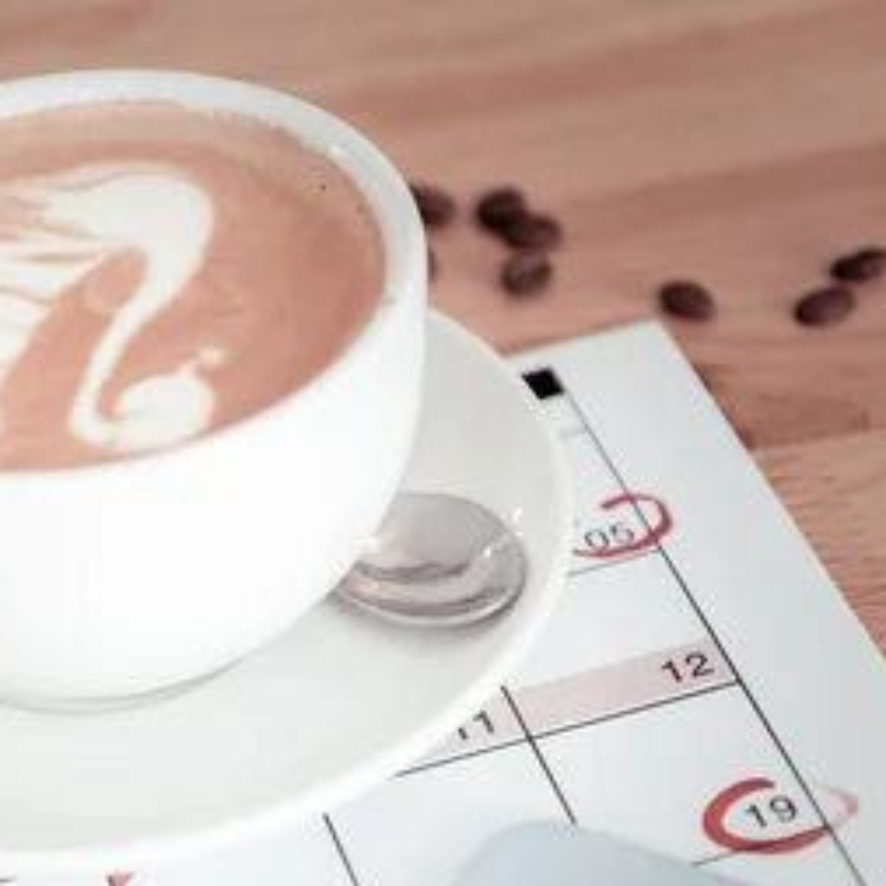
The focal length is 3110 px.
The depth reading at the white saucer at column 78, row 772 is 50.2 cm.
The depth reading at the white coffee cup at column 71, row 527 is 46.6 cm.
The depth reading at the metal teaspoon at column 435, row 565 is 51.8 cm.
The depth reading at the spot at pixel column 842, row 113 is 63.9 cm.
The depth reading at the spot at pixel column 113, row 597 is 47.6 cm.
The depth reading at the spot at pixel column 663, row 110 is 64.9 cm.
